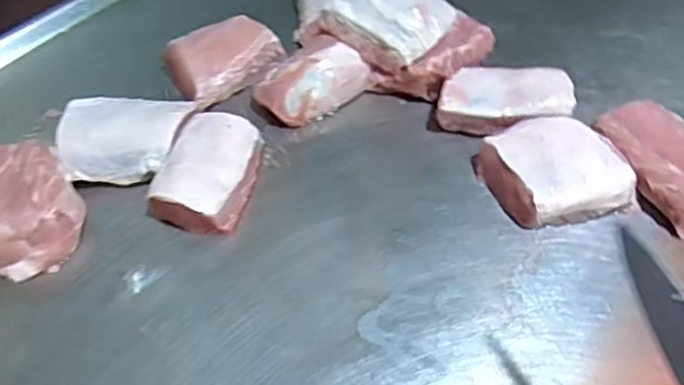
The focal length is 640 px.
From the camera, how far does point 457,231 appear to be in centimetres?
78.6

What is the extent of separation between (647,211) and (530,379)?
0.275m

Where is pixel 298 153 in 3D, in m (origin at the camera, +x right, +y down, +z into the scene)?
(-0.062, -0.055, 0.917)

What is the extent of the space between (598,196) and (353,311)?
0.317 m

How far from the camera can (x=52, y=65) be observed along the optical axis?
45.85 inches

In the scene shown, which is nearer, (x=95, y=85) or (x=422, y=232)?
(x=422, y=232)

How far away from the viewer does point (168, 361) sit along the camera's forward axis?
70.5 centimetres

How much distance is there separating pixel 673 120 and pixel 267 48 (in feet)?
1.882

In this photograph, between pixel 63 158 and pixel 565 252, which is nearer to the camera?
pixel 565 252

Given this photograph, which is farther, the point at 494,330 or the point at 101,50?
the point at 101,50

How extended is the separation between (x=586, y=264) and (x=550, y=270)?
0.042 meters

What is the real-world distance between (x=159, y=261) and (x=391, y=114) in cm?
38.6

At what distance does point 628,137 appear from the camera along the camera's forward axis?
80.1cm

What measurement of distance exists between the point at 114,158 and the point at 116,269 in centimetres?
15.0

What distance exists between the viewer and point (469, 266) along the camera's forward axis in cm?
75.2

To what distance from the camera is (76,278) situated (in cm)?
79.4

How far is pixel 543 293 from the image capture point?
0.721m

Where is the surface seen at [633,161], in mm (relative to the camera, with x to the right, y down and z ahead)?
(356, -38, 784)

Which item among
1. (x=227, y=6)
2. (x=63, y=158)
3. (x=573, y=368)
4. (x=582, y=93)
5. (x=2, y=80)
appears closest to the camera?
(x=573, y=368)

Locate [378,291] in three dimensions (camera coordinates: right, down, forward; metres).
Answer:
(0.041, 0.113, 0.733)

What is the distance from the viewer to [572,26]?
103.6 cm

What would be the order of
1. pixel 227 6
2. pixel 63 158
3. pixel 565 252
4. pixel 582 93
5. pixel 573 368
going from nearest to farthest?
pixel 573 368
pixel 565 252
pixel 63 158
pixel 582 93
pixel 227 6

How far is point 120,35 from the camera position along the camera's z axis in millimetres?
1216
